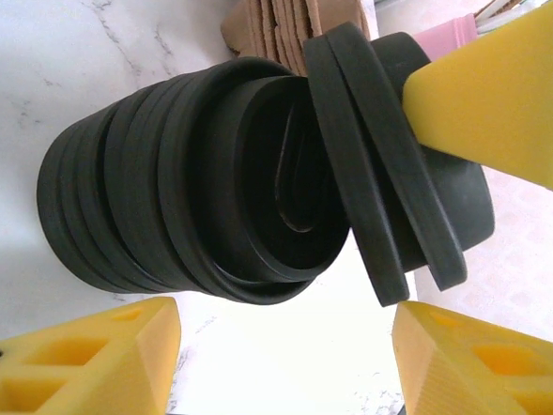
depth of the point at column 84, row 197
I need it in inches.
It's 5 in away.
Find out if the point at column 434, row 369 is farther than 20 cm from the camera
Nope.
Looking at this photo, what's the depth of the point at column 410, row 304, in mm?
86 mm or so.
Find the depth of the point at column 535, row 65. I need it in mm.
60 mm.
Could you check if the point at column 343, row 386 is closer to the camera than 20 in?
Yep.
